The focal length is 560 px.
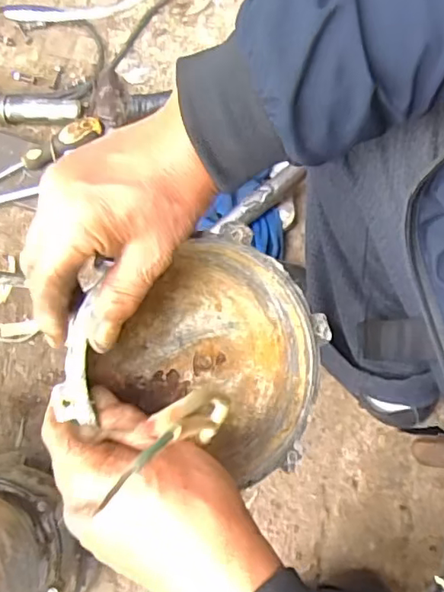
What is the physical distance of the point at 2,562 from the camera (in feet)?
1.240

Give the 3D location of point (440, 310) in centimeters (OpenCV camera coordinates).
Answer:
(12.2, 0.8, 32.0)

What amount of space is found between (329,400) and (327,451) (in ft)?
0.194

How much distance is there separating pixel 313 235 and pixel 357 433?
25.9 cm

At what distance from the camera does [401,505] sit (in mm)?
658

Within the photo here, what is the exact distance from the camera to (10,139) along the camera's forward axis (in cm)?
74.4

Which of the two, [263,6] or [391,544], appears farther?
[391,544]

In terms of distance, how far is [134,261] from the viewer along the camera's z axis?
313 mm

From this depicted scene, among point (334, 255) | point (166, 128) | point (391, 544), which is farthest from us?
point (391, 544)

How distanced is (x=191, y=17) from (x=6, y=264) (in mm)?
439

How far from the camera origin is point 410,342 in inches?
17.41

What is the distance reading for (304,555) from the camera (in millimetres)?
651

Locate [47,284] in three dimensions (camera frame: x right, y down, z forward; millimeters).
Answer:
(-95, -6, 305)

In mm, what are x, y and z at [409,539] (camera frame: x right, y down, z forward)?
(210, 273, 650)

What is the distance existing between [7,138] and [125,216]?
21.17 inches

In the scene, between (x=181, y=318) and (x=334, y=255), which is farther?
(x=334, y=255)

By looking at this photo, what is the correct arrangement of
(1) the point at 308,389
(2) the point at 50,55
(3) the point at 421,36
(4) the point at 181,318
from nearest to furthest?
(3) the point at 421,36
(1) the point at 308,389
(4) the point at 181,318
(2) the point at 50,55

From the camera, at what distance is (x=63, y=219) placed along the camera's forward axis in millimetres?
292

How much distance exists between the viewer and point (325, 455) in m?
0.675

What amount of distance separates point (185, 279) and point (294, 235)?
0.324 m

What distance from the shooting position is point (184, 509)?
28.0 centimetres

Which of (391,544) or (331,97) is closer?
(331,97)

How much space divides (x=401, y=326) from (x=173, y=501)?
249mm
